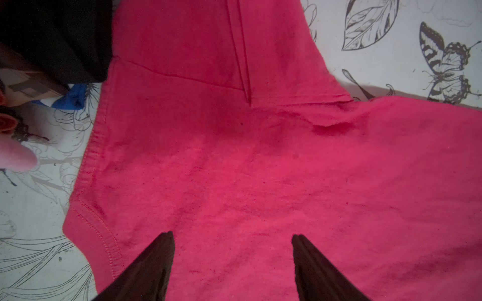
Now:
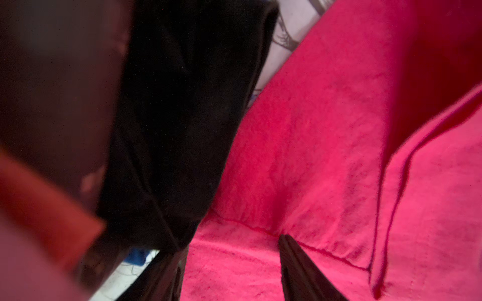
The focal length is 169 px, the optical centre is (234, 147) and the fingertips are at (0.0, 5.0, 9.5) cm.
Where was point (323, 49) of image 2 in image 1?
out of view
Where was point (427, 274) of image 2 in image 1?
[275, 74]
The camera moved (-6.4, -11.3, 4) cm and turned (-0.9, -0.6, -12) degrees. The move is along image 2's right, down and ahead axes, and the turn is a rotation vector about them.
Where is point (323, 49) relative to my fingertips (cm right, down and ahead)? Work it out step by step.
Same point in image 1: out of view, so can't triangulate
Depth ≈ 8.6 cm
Right of the camera ≈ 4.6 cm
Down from the camera ≈ -4.7 cm
From the fingertips = (right, down, depth) − fingertips = (4.6, -4.7, 8.6) − (0.0, 5.0, 9.5) = (4.6, -9.7, -0.9) cm
Is that point where the fingertips would close? no
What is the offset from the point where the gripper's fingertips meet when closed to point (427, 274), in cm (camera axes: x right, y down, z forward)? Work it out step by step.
Same point in image 1: (275, 74)
Lens distortion: small, but non-square pixels can throw off triangulation
Depth ≈ 9.4 cm
Right of the camera ≈ 10.8 cm
Down from the camera ≈ 6.6 cm
From the fingertips = (right, down, depth) − fingertips = (10.8, 6.6, 9.4) − (0.0, 5.0, 9.5) = (10.8, 1.6, -0.1) cm
Is that point where the fingertips would close? no
